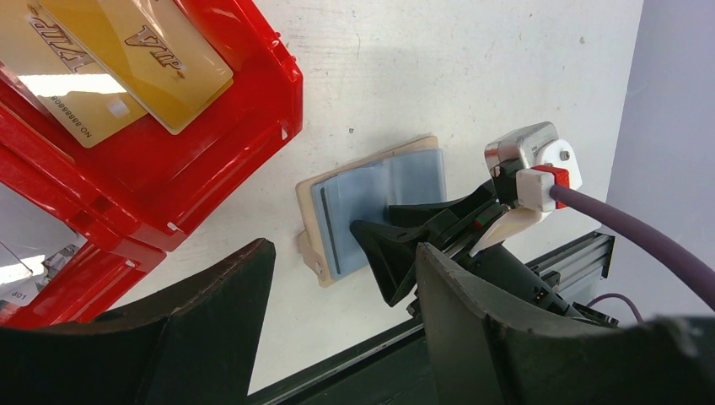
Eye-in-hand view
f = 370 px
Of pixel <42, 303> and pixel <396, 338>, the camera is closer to pixel <42, 303>.
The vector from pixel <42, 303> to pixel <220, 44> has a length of 0.183 m.
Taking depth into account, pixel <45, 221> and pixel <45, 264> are 0.026 m apart.
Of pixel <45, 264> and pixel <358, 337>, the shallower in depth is pixel <45, 264>.
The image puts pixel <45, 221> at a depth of 0.197 m.
